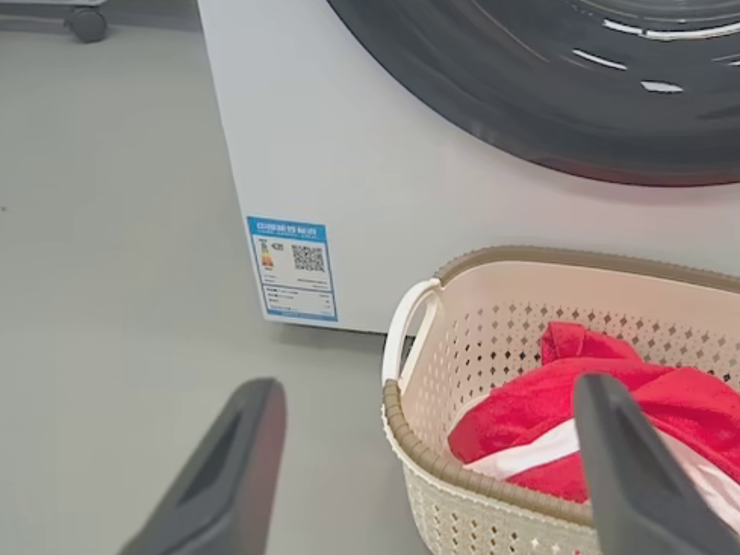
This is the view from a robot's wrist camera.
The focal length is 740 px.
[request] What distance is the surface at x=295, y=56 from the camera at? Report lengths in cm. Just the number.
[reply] 48
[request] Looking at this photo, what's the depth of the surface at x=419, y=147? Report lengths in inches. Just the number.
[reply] 19
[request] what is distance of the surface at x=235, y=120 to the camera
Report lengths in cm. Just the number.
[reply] 52
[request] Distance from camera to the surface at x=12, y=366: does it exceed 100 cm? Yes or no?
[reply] No
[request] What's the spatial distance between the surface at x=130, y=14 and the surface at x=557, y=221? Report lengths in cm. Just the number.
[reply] 99
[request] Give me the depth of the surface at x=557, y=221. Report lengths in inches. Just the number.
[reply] 20
